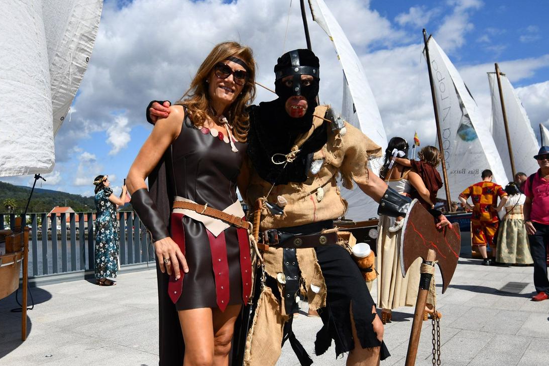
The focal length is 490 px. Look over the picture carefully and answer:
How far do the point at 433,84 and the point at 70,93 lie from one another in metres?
15.9

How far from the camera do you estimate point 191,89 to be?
2302mm

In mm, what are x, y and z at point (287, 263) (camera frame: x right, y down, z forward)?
(56, 396, 2384)

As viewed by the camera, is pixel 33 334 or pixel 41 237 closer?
pixel 33 334

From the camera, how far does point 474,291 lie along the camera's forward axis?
7.63 m

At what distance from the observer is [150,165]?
2.11 meters

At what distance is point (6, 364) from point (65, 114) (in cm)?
326

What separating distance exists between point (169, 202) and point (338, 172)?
0.95 meters

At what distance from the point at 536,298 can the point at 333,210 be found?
17.9 ft

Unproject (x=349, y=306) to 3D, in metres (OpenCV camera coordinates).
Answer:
(0.35, 0.59, 2.34)

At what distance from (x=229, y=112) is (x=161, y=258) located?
0.82 meters

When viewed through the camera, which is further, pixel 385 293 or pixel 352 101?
pixel 352 101

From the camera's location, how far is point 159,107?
212 cm

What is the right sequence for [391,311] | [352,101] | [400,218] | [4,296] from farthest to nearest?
[352,101], [391,311], [4,296], [400,218]

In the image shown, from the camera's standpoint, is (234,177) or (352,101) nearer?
(234,177)

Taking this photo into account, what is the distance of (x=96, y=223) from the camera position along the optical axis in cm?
877

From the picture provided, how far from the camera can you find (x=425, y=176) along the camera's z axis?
5368 millimetres

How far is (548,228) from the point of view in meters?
6.77

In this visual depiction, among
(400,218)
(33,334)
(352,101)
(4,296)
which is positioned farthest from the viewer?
(352,101)

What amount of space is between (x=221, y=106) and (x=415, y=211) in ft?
3.30

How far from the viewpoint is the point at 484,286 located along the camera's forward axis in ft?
26.5

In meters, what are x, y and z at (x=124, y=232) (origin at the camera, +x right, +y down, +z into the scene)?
(-3.25, 1.07, 10.36)

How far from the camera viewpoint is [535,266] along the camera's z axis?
6.78m
